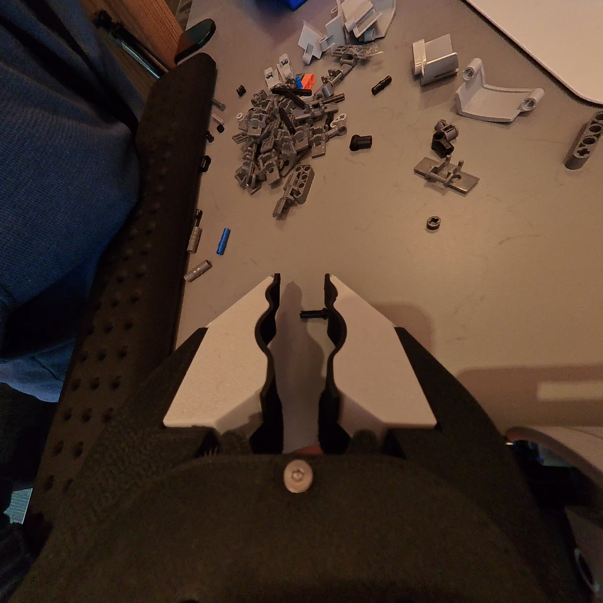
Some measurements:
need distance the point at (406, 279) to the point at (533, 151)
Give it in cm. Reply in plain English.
Measured in 3D, the distance from the point at (406, 279) to the point at (533, 151) is 10.3 cm.

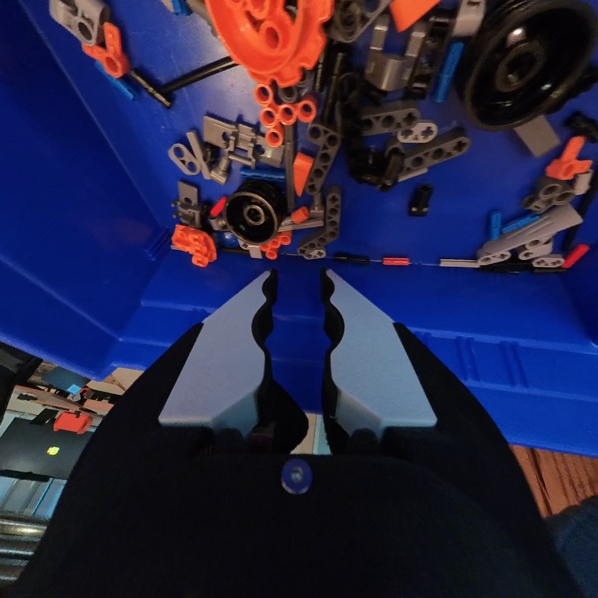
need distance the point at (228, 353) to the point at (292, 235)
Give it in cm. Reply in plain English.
Measured in 3D, the distance from the point at (228, 353) to the point at (292, 235) is 10.7 cm.

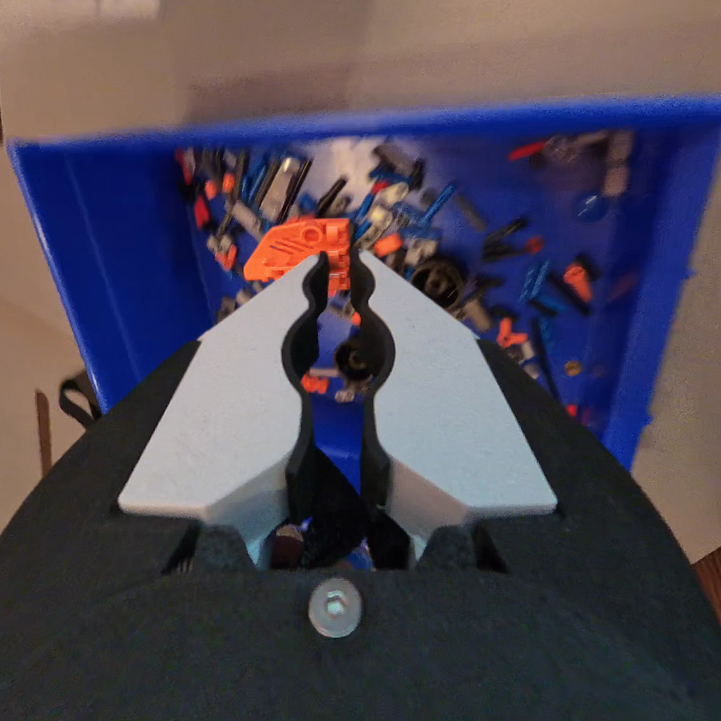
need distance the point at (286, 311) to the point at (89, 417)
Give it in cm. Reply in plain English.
Measured in 3D, the distance from the point at (286, 311) to the point at (89, 417) is 45.8 cm.

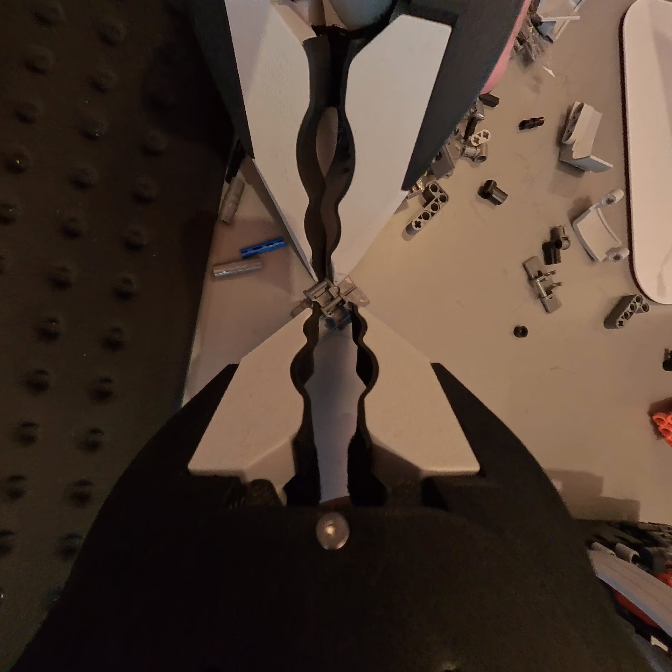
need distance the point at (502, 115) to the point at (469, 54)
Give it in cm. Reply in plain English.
Measured in 3D, the distance from the point at (502, 115) to the point at (469, 54) is 15.5 cm.

